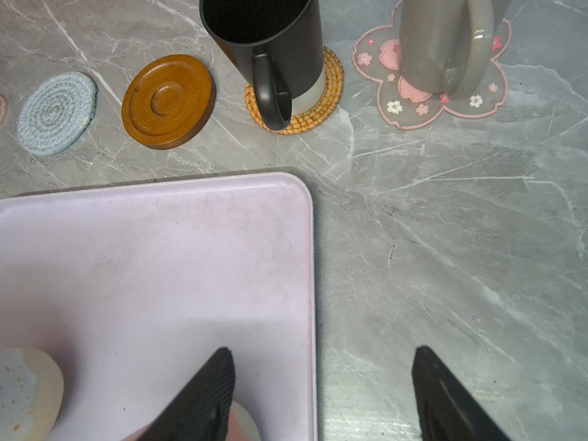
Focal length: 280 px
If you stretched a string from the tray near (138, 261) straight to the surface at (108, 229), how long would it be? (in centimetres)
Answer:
5.2 centimetres
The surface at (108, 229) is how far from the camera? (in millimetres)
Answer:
318 millimetres
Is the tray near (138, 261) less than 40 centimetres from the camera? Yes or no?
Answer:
yes
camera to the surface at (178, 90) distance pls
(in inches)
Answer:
13.0 inches
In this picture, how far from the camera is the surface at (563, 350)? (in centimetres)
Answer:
19.4 centimetres
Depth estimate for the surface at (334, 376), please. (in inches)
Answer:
9.2 inches
